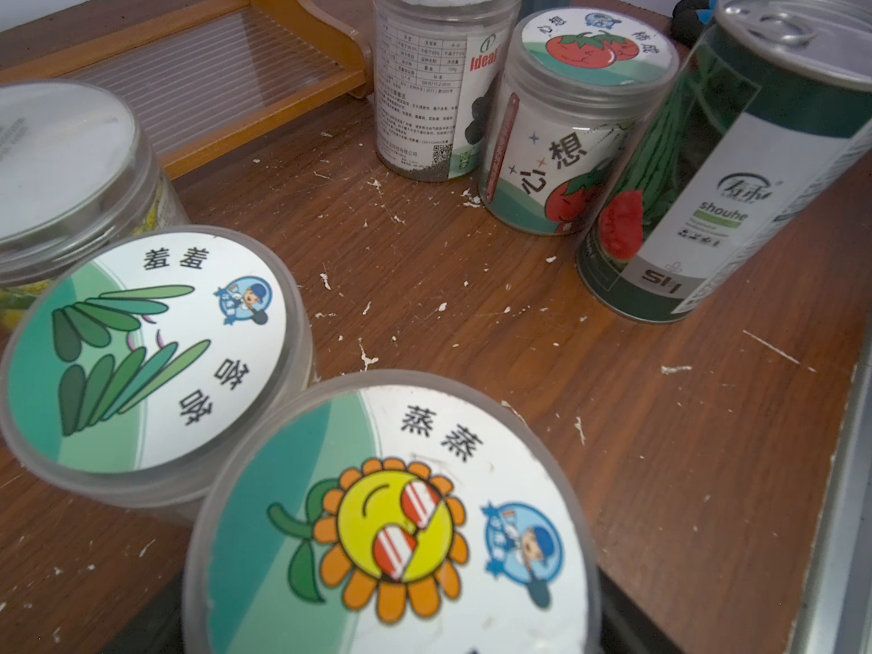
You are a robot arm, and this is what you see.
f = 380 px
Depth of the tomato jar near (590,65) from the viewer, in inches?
Approximately 7.4 inches

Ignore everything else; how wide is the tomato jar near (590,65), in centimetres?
Approximately 7.2 centimetres

